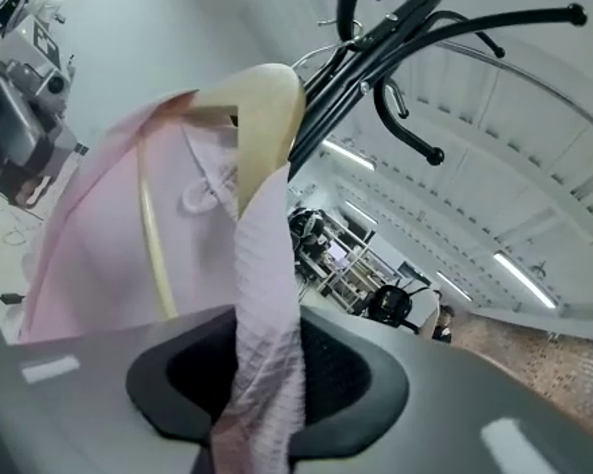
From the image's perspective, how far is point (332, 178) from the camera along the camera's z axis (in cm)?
450.5

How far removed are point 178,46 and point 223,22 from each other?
66.4cm

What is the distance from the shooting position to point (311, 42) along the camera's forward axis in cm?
178.6

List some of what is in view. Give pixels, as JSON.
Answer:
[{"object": "pink garment", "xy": [100, 237]}, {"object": "hanger", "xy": [269, 108]}]

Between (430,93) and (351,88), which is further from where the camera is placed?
(430,93)

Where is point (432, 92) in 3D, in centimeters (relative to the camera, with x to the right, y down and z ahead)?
(132.1, -128.3, 144.3)

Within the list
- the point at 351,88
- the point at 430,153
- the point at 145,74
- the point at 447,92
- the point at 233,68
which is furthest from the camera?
the point at 233,68

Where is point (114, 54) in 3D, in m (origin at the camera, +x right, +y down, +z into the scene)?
(-1.935, -1.904, 1.122)

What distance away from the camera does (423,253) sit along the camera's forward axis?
4507mm

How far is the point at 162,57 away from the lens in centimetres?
150.3

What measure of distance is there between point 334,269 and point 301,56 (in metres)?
4.16

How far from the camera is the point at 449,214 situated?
2.92 metres

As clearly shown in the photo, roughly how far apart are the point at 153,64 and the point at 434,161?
2904 millimetres

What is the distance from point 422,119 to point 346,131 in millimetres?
1778

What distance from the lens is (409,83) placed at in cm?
152.7

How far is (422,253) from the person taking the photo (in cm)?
451.5

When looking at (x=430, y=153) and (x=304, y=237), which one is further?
(x=304, y=237)

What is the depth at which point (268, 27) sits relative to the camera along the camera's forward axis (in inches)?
73.57
